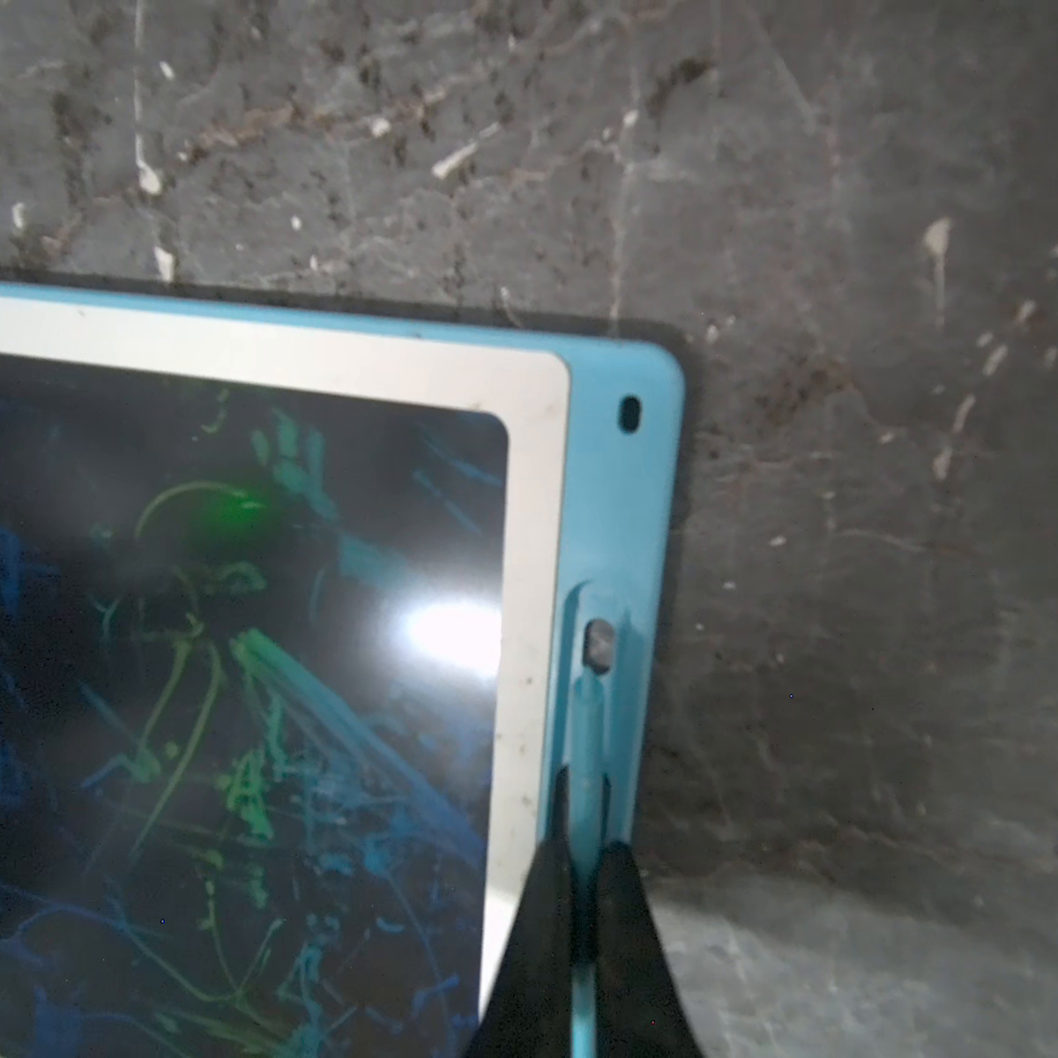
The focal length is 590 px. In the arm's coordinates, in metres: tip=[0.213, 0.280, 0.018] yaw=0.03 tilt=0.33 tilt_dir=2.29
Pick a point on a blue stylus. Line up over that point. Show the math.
Blue stylus: at (590, 733)
Where the gripper would land: (614, 835)
Error right in the image ≈ -0.002 m
Error up in the image ≈ 0.022 m
Image right, in the arm's axes = (cos(yaw), sin(yaw)) = (cos(0.03), sin(0.03)) = (1.000, 0.030)
Image up, in the arm's axes = (-sin(yaw), cos(yaw)) = (-0.030, 1.000)
Move = error right × image right + error up × image up = -0.002 × (1.000, 0.030) + 0.022 × (-0.030, 1.000) = (-0.003, 0.022) m
Target = tip + move = (0.213, 0.280) + (-0.003, 0.022) = (0.210, 0.302) m
Length of the move = √((-0.003)² + 0.022²) = 0.022 m
Lined up to begin with (within 0.02 m)? 0.022 ≥ 0.02, so no
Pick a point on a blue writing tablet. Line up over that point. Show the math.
Blue writing tablet: at (645, 513)
Where the gripper would land: (614, 835)
Error right in the image ≈ 0.005 m
Error up in the image ≈ 0.054 m
Image right, in the arm's axes = (cos(yaw), sin(yaw)) = (cos(0.03), sin(0.03)) = (1.000, 0.030)
Image up, in the arm's axes = (-sin(yaw), cos(yaw)) = (-0.030, 1.000)
Move = error right × image right + error up × image up = 0.005 × (1.000, 0.030) + 0.054 × (-0.030, 1.000) = (0.003, 0.054) m
Target = tip + move = (0.213, 0.280) + (0.003, 0.054) = (0.216, 0.334) m
Length of the move = √(0.003² + 0.054²) = 0.054 m
Lined up to begin with (within 0.02 m)? 0.054 ≥ 0.02, so no
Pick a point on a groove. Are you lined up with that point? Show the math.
Groove: at (607, 607)
Where the gripper would land: (614, 835)
Error right in the image ≈ -0.001 m
Error up in the image ≈ 0.040 m
Image right, in the arm's axes = (cos(yaw), sin(yaw)) = (cos(0.03), sin(0.03)) = (1.000, 0.030)
Image up, in the arm's axes = (-sin(yaw), cos(yaw)) = (-0.030, 1.000)
Move = error right × image right + error up × image up = -0.001 × (1.000, 0.030) + 0.040 × (-0.030, 1.000) = (-0.002, 0.040) m
Target = tip + move = (0.213, 0.280) + (-0.002, 0.040) = (0.211, 0.320) m
Length of the move = √((-0.002)² + 0.040²) = 0.040 m
Lined up (within 0.02 m)? 0.040 ≥ 0.02, so no
